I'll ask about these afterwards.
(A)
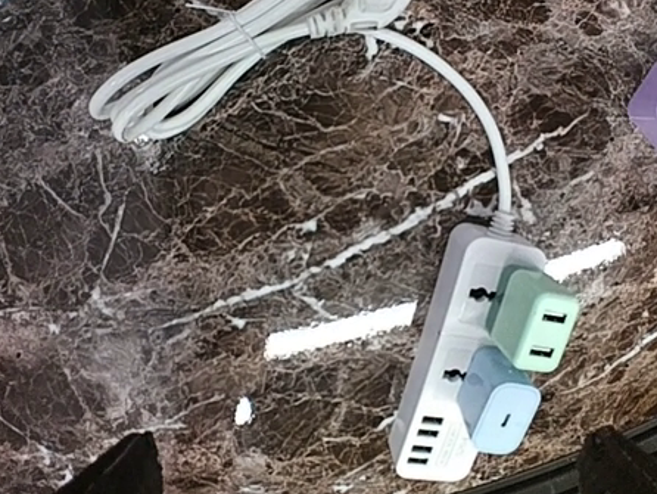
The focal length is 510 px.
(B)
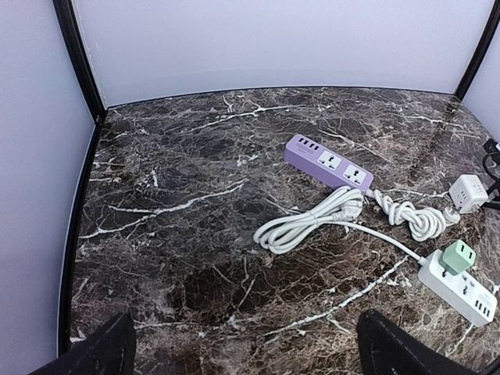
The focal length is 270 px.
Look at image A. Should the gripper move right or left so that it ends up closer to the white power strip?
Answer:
right
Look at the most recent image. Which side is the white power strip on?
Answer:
right
